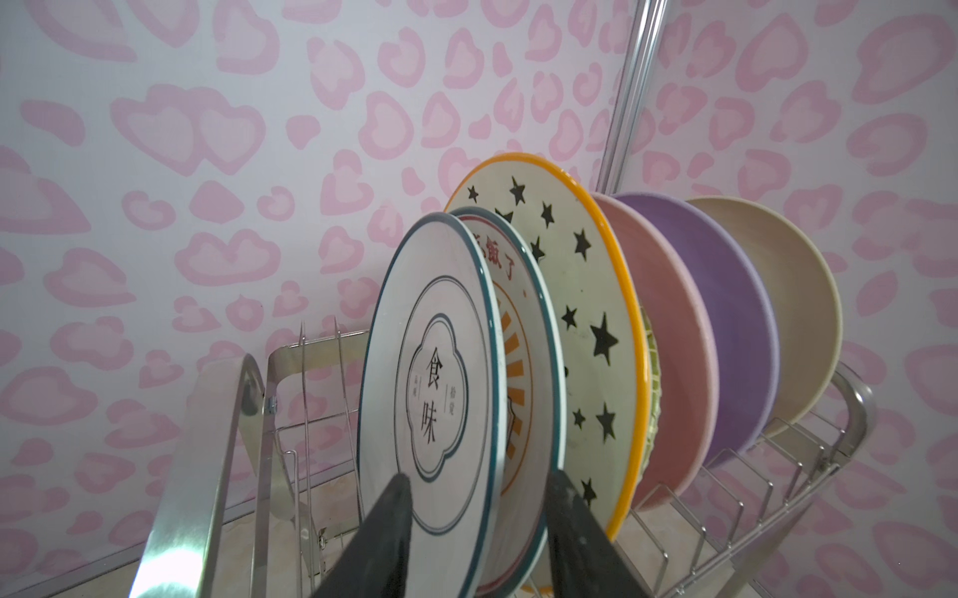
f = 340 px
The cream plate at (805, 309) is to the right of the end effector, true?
Yes.
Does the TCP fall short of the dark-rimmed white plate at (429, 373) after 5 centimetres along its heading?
Yes.
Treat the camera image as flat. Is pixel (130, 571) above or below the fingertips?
Below.
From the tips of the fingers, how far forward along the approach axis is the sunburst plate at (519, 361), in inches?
2.8 inches.
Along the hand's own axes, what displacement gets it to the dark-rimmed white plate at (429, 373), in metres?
0.026 metres left, 0.028 metres down, 0.085 metres forward.
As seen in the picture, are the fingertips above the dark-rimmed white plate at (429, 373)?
No.
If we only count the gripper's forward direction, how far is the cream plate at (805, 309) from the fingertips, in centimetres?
13.7 centimetres.
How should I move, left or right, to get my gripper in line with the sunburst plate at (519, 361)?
Right.
